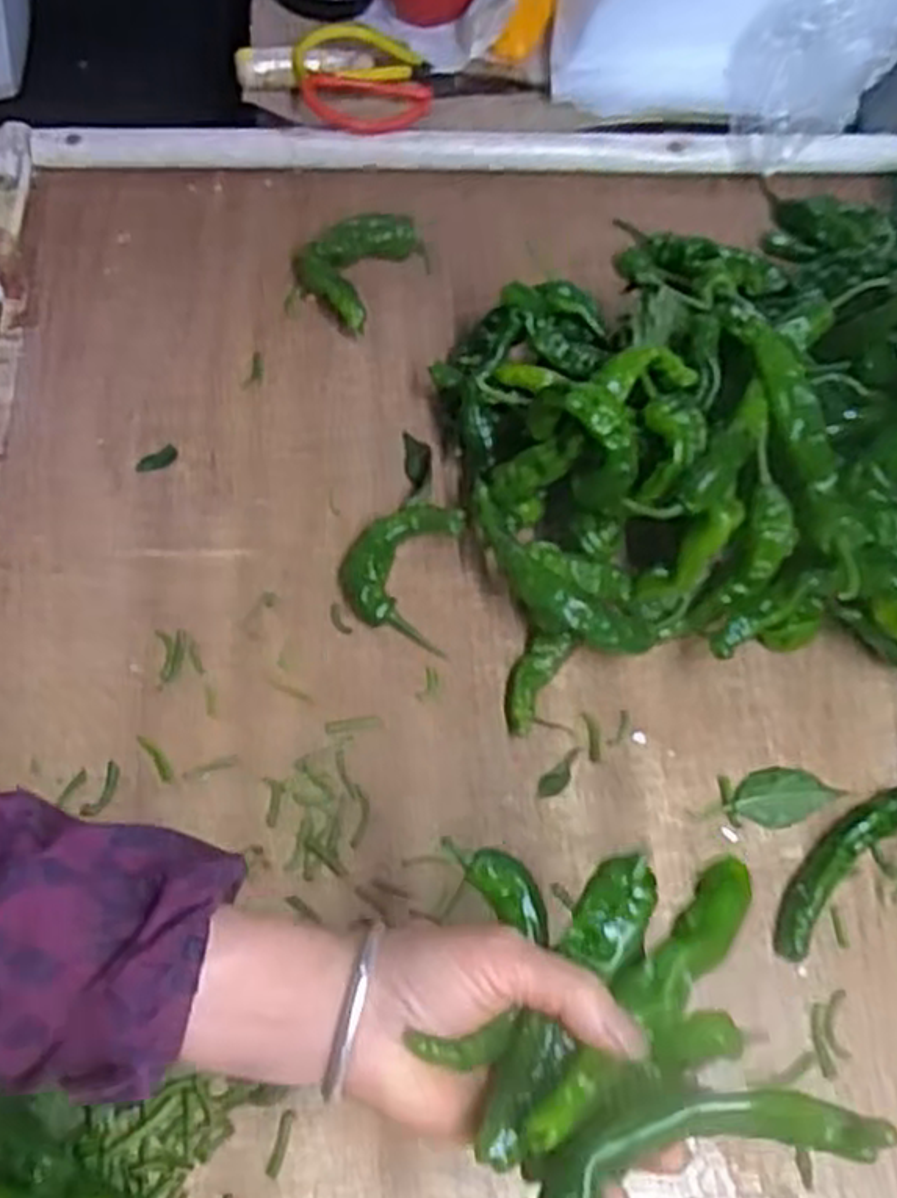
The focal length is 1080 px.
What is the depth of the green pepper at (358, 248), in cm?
69.0
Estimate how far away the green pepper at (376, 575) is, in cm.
59.6
